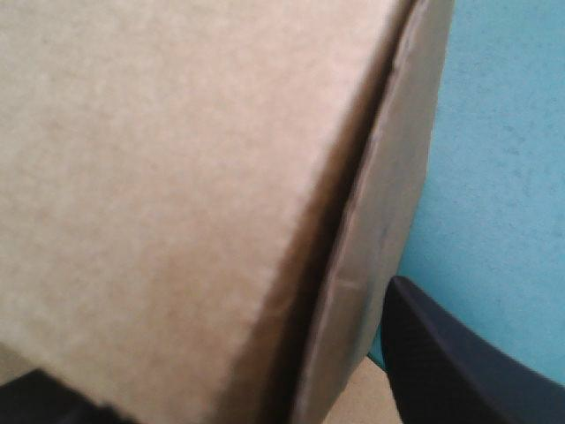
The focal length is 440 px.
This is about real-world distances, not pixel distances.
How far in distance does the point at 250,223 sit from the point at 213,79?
2.3cm

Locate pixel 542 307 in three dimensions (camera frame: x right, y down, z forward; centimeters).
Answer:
(12.6, 5.6, 21.3)

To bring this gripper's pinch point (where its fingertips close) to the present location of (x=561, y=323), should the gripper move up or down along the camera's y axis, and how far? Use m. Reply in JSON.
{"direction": "down", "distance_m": 0.031}

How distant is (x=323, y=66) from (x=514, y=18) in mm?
225

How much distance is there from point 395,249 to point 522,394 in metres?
0.107

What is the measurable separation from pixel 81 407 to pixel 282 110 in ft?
0.165

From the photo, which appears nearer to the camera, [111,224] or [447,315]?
[111,224]

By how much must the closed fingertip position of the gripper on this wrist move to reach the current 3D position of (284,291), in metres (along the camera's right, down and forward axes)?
(-0.001, -0.019, -0.064)

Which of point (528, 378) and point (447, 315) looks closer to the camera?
point (528, 378)

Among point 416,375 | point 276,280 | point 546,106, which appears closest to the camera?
point 276,280

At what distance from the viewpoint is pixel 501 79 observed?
234mm

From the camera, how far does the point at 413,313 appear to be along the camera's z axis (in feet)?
0.319

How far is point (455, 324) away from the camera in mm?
92

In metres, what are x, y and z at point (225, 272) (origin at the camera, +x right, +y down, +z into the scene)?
(-0.007, 0.011, 0.058)

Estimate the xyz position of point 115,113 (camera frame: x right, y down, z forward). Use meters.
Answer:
(-0.026, -0.012, 0.068)

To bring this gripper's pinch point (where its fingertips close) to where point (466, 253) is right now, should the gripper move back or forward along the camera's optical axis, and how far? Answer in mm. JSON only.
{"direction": "forward", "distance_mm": 104}

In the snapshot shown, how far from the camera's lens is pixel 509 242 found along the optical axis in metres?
0.221

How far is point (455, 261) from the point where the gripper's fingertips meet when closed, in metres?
0.137

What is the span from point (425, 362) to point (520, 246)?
15.7 cm

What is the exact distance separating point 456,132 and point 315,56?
0.640 ft

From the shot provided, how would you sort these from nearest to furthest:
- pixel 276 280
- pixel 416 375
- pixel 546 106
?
1. pixel 276 280
2. pixel 416 375
3. pixel 546 106

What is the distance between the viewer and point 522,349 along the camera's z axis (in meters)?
0.213

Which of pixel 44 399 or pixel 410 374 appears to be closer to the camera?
pixel 44 399

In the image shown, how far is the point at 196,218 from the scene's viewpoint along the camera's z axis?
2.40 inches

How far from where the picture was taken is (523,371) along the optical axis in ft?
0.249

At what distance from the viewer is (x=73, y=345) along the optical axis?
0.198 ft

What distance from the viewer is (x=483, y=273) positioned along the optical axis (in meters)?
0.223
